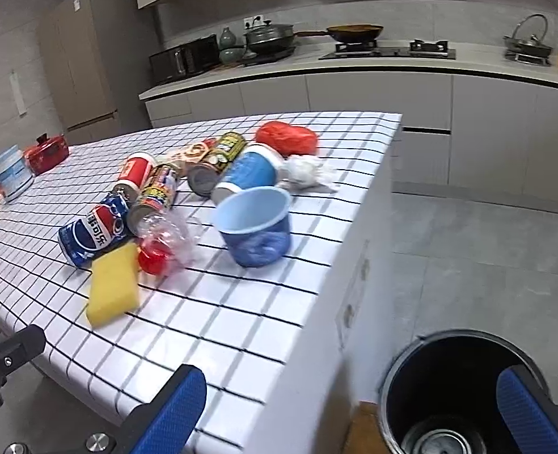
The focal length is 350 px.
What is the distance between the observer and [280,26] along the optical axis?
1961 millimetres

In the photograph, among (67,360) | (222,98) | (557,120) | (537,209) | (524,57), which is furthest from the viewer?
(222,98)

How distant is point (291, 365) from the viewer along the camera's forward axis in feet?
0.897

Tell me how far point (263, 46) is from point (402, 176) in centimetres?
119.4

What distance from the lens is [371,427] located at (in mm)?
561

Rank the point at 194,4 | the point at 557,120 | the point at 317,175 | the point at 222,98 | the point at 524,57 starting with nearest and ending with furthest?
the point at 317,175, the point at 557,120, the point at 524,57, the point at 222,98, the point at 194,4

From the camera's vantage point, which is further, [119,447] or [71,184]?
[71,184]

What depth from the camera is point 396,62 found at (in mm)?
1522

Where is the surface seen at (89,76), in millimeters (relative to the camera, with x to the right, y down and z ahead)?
(-1463, -1139, 2165)

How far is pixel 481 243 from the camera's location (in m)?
1.470

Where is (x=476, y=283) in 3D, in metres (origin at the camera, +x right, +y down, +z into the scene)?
(0.828, 0.229, 1.289)

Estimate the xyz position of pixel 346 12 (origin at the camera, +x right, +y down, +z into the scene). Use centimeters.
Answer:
(36.0, -141.3, 193.4)

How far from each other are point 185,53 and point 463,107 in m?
1.835

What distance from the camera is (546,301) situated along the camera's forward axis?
110.5 centimetres

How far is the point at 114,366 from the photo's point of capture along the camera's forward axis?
28.1 cm

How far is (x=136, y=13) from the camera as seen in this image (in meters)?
2.222

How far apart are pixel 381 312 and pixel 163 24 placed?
288.4 centimetres

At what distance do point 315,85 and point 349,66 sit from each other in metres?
0.217

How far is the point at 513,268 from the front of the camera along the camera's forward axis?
1.298 m

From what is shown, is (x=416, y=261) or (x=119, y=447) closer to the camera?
(x=119, y=447)

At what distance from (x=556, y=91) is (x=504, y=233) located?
79.3 cm

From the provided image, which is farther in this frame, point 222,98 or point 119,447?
point 222,98

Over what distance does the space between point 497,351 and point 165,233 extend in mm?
466
